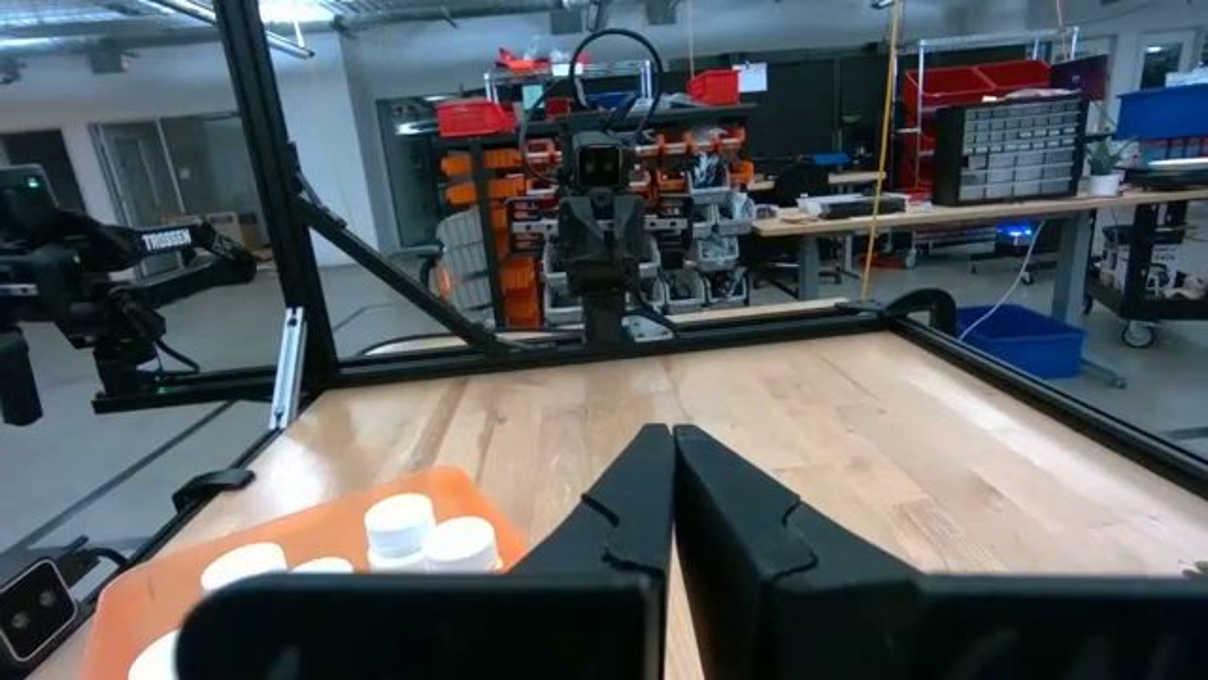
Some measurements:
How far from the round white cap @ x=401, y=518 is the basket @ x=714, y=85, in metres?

2.13 m

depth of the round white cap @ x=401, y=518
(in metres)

0.33 m

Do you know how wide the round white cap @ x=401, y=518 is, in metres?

0.03 m

